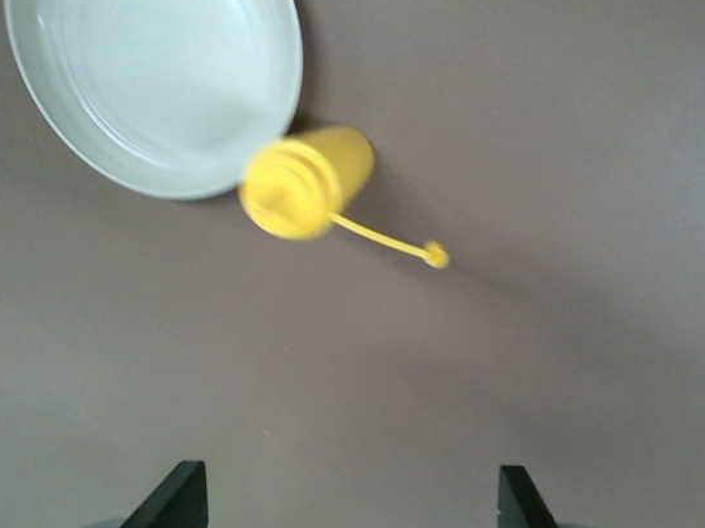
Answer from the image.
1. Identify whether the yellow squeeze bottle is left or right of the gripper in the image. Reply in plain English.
The yellow squeeze bottle? left.
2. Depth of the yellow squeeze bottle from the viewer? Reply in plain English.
Roughly 8.8 inches from the viewpoint.
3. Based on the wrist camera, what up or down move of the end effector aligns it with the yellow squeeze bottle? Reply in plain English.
The yellow squeeze bottle is 4.0 inches up.
